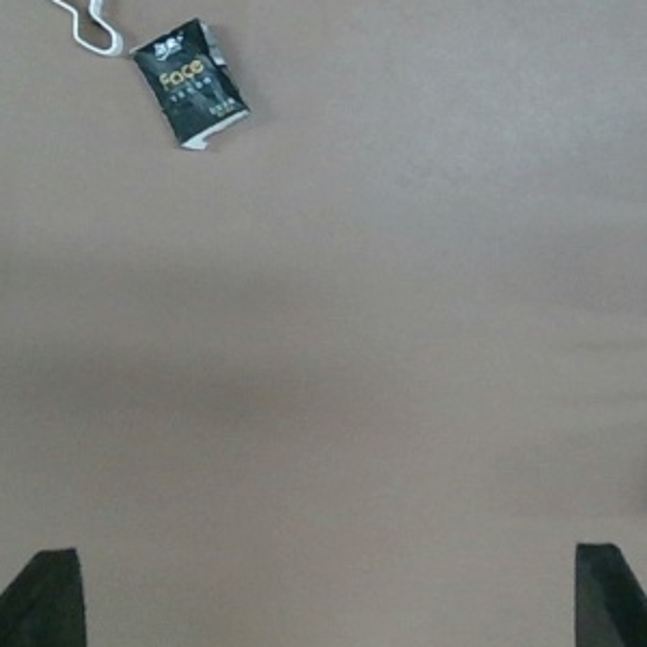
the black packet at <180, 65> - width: 5 cm
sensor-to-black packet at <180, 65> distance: 57 cm
